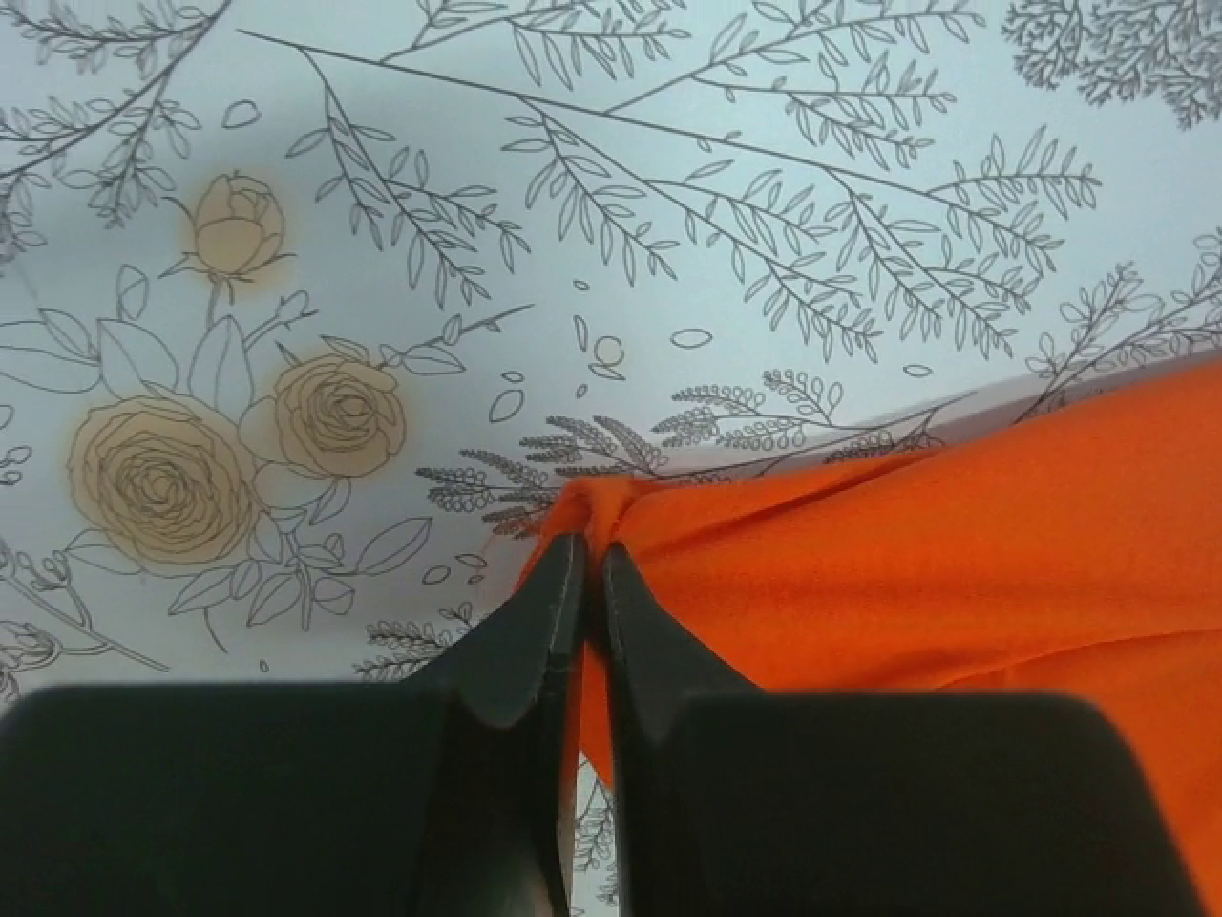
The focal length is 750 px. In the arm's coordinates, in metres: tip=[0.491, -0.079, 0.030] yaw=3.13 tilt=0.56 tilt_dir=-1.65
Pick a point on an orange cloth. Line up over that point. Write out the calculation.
Orange cloth: at (955, 554)
Spot straight below the gripper: (587, 534)
Offset right in the picture ≈ 0.078 m
Offset up in the picture ≈ -0.003 m
Picture right, in the arm's axes = (cos(yaw), sin(yaw)) = (cos(3.13), sin(3.13)) = (-1.000, 0.012)
Picture up, in the arm's axes = (-sin(yaw), cos(yaw)) = (-0.012, -1.000)
Move = offset right * picture right + offset up * picture up = 0.078 * (-1.000, 0.012) + (-0.003) * (-0.012, -1.000) = (-0.078, 0.004) m
New position = tip + move = (0.491, -0.079) + (-0.078, 0.004) = (0.413, -0.075) m
Distance to move = sqrt((-0.078)^2 + 0.004^2) = 0.078 m
Already lined up (within 0.02 m)? 0.078 >= 0.02, so no
